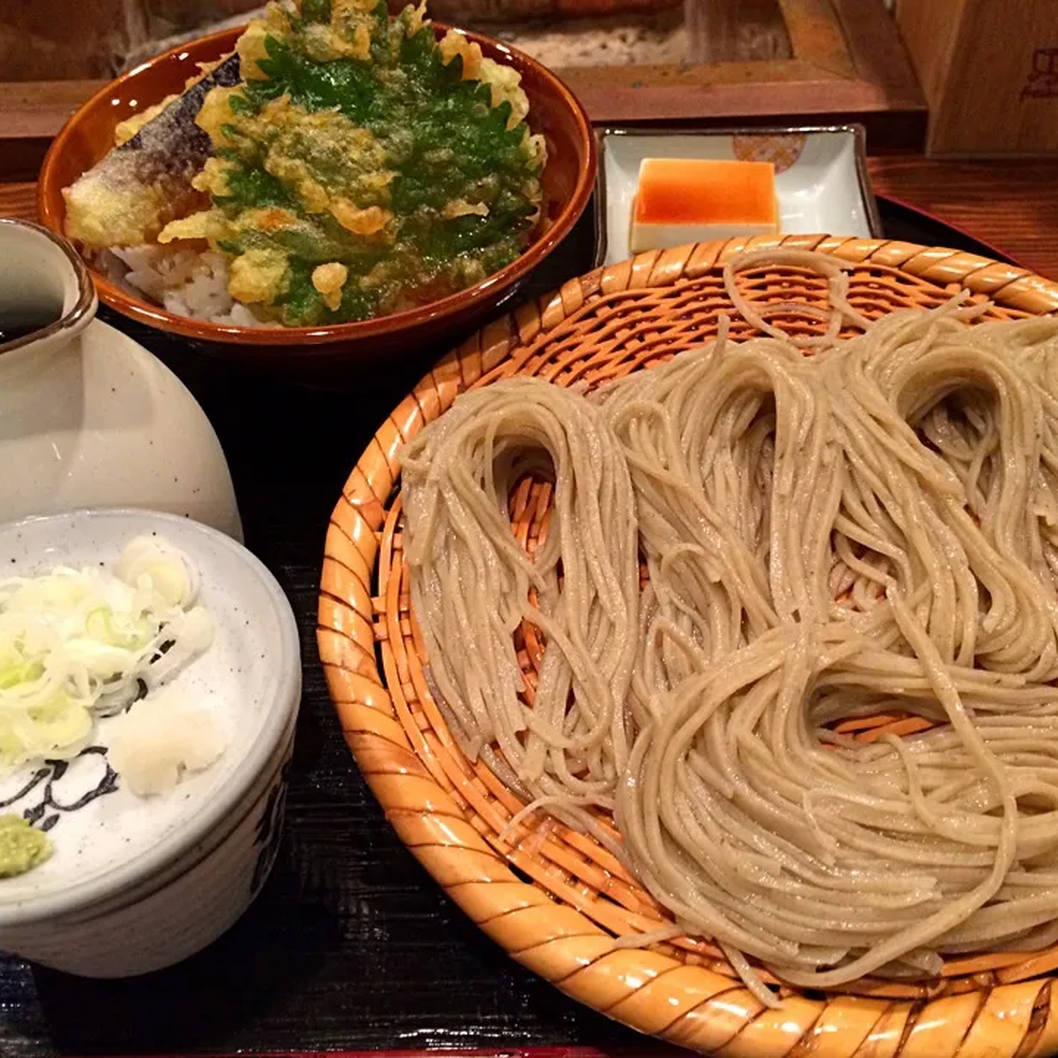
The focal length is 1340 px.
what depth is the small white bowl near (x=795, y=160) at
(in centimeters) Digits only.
45.8

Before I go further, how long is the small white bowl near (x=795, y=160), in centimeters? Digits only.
9.1

